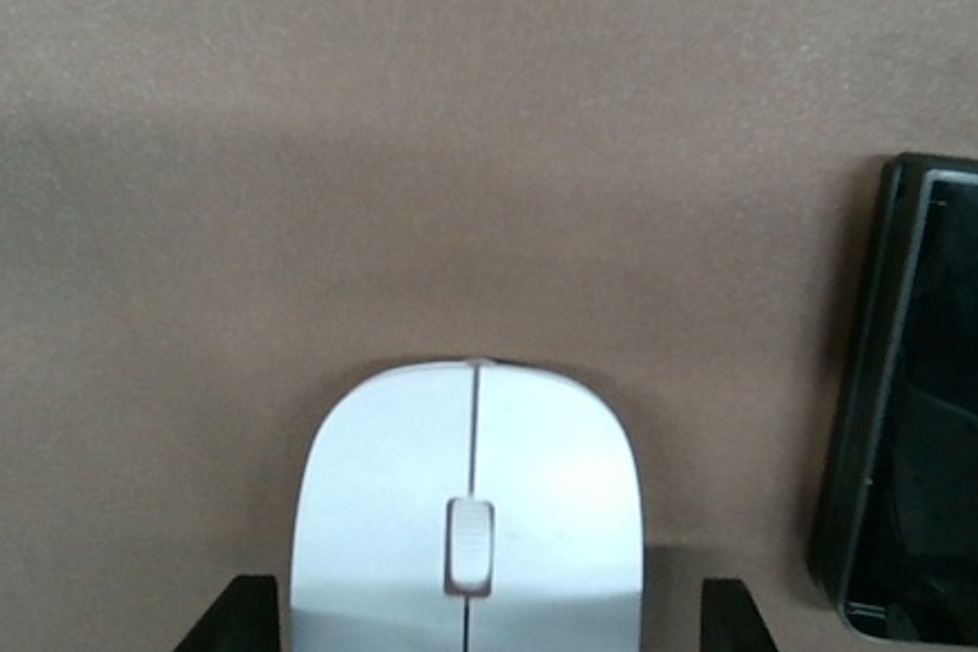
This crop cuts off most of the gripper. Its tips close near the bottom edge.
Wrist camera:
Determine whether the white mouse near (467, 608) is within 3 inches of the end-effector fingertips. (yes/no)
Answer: Yes.
